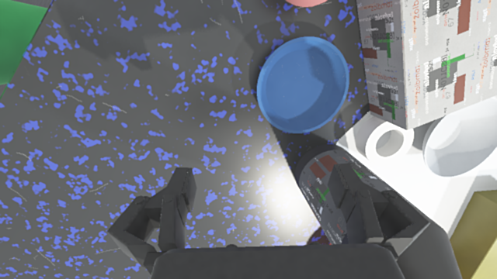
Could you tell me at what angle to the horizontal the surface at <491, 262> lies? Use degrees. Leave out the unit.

0

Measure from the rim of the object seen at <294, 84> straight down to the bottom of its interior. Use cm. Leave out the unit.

1.1

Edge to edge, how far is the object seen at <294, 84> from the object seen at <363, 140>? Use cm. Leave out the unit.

4.3

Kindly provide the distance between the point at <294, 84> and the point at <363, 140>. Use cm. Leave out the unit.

9.6

